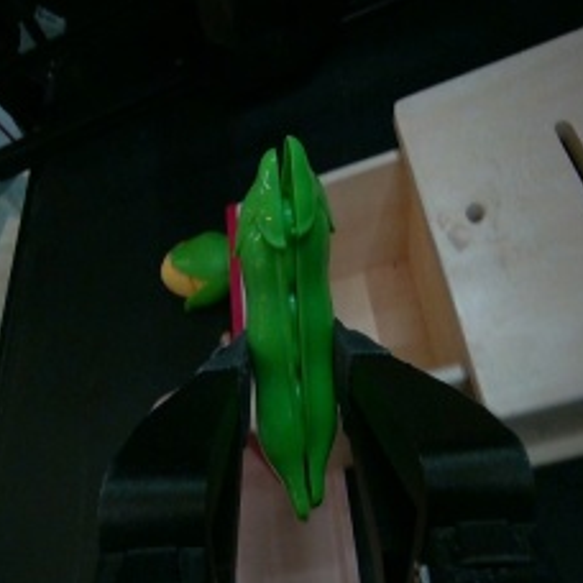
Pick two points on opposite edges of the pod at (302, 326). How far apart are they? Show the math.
Physical span ≈ 2.7 cm
Edges: (247, 327), (334, 326)
Span in pixels = √((334 − 247)² + (327 − 326)²) = 87 px
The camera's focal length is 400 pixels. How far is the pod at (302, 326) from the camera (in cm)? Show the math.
Depth = focal length × physical span ÷ span in pixels = 400 × 2.7 ÷ 87 = 12.4 cm
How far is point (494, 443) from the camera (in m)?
0.075
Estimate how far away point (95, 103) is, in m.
0.523
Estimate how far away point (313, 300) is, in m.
0.124
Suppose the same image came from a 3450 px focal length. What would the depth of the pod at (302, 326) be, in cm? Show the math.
Depth = focal length × physical span ÷ span in pixels = 3450 × 2.7 ÷ 87 = 107.1 cm
